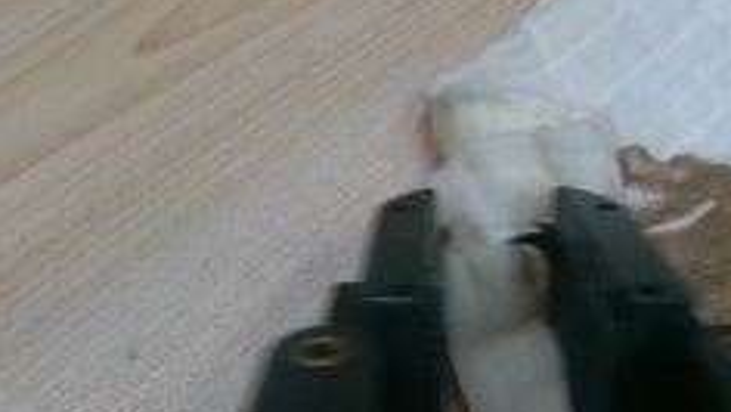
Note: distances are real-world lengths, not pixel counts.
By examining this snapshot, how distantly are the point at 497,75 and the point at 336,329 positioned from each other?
2.83 inches

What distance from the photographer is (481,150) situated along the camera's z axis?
0.365ft

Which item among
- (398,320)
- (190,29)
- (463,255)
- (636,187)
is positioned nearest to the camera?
(398,320)

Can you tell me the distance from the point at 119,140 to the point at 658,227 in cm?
10.1

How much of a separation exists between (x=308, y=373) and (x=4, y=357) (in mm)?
70

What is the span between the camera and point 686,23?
0.456 feet

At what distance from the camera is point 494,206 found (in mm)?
102

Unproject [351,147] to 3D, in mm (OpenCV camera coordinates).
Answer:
(-2, -11, 129)

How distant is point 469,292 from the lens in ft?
0.32

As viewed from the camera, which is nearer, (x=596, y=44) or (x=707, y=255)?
(x=707, y=255)

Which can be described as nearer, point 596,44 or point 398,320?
point 398,320

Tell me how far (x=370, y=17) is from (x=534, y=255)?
68 mm

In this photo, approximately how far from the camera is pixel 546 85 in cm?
13.1

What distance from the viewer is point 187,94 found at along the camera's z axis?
0.14m

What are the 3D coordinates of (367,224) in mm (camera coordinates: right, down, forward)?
(1, 3, 122)

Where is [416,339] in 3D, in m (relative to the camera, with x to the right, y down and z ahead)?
(0.006, 0.015, 0.076)

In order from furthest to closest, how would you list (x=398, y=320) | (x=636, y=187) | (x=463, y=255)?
(x=636, y=187) > (x=463, y=255) > (x=398, y=320)

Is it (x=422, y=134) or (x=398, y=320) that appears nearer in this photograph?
(x=398, y=320)

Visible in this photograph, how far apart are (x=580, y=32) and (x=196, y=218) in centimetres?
8.5

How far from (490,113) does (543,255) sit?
30 mm

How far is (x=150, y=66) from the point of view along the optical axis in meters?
0.14

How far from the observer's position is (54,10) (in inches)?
5.72

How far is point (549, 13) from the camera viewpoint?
140 mm
